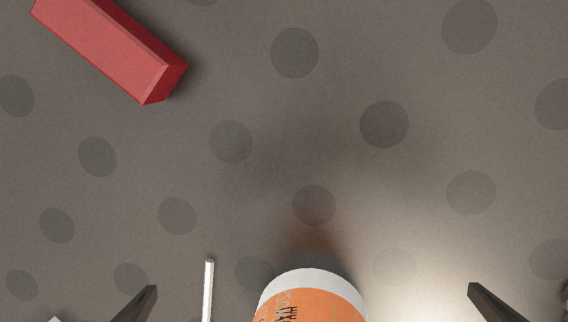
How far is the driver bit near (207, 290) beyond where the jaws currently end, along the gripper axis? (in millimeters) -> 45 millimeters
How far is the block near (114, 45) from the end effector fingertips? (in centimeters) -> 11.0 centimeters
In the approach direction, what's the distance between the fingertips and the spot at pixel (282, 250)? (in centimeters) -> 4.5 centimeters
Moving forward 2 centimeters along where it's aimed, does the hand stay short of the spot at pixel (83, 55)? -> Yes
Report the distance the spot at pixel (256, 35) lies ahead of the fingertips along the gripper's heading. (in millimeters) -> 48 millimeters
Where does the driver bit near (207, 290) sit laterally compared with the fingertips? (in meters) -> 0.046 meters to the left
